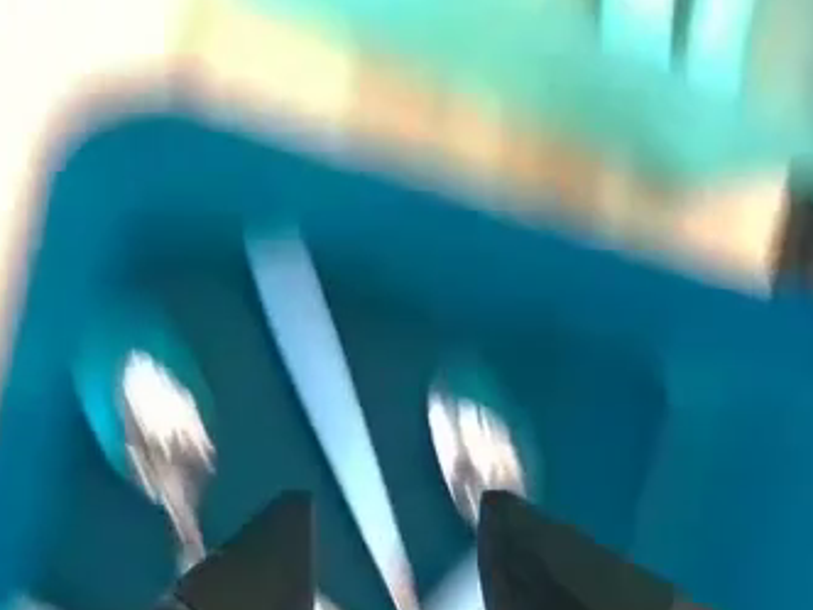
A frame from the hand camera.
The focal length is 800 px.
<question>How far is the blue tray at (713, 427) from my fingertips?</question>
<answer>Approximately 13.7 cm</answer>
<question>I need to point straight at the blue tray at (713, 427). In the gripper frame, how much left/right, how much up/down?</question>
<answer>Right by 9.2 cm, down by 2.7 cm</answer>
